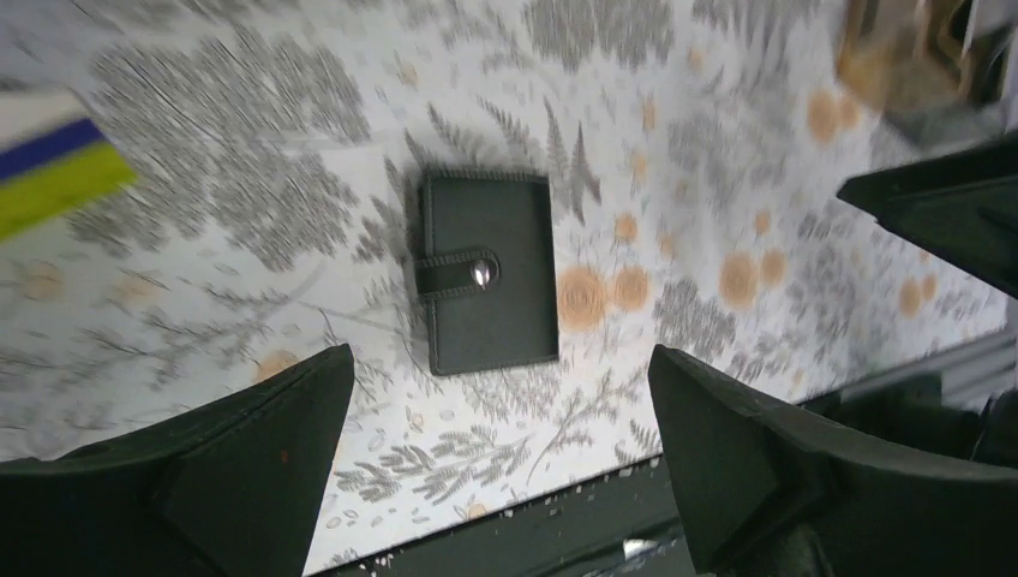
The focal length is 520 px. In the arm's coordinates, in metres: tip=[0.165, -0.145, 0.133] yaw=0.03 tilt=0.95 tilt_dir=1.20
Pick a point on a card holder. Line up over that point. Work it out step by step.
Card holder: at (485, 265)
Going straight down, the gripper lands at: (386, 325)
Error right in the image ≈ 0.044 m
Error up in the image ≈ 0.031 m
Image right, in the arm's axes = (cos(yaw), sin(yaw)) = (cos(0.03), sin(0.03)) = (1.000, 0.030)
Image up, in the arm's axes = (-sin(yaw), cos(yaw)) = (-0.030, 1.000)
Move = error right × image right + error up × image up = 0.044 × (1.000, 0.030) + 0.031 × (-0.030, 1.000) = (0.043, 0.032) m
Goal = tip + move = (0.165, -0.145) + (0.043, 0.032) = (0.208, -0.113) m
Length of the move = √(0.043² + 0.032²) = 0.054 m
Already lined up (within 0.02 m)? 0.054 ≥ 0.02, so no
